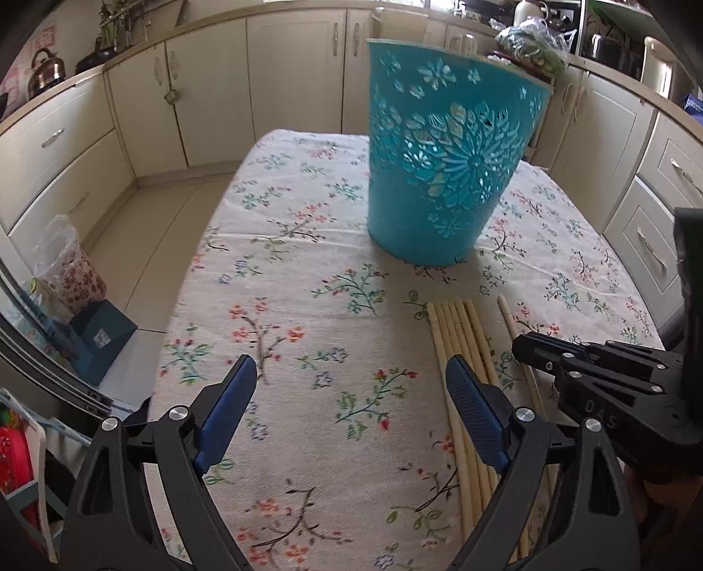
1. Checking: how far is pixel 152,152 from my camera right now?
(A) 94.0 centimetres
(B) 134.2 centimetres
(A) 94.0 centimetres
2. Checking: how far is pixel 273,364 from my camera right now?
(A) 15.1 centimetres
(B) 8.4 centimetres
(A) 15.1 centimetres
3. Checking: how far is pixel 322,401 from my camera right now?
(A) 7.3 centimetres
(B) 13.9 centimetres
(B) 13.9 centimetres
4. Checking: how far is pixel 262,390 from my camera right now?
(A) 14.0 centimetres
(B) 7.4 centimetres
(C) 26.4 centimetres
(A) 14.0 centimetres
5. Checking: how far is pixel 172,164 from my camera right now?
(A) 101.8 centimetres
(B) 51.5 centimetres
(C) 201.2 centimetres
(A) 101.8 centimetres
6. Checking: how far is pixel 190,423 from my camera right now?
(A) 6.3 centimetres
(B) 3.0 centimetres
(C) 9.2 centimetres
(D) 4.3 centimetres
(A) 6.3 centimetres
